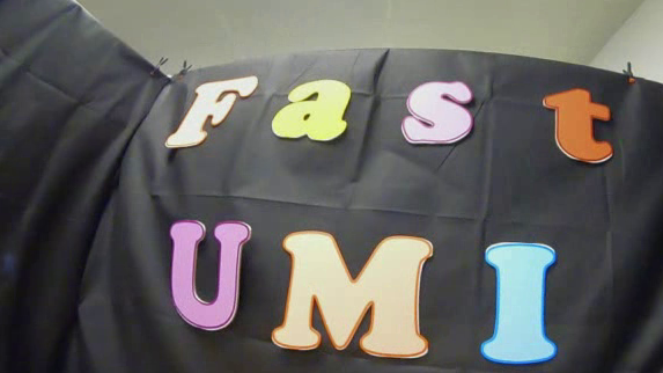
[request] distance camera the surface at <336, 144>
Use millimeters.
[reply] 1050 millimeters
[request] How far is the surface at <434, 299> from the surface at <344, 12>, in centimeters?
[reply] 239.0 centimeters
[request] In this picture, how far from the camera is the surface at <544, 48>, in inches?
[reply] 87.8 inches
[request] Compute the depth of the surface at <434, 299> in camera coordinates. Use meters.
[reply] 0.763 meters
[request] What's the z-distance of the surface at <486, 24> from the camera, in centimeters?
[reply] 220.4 centimeters
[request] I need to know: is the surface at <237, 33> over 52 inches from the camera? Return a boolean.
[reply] True
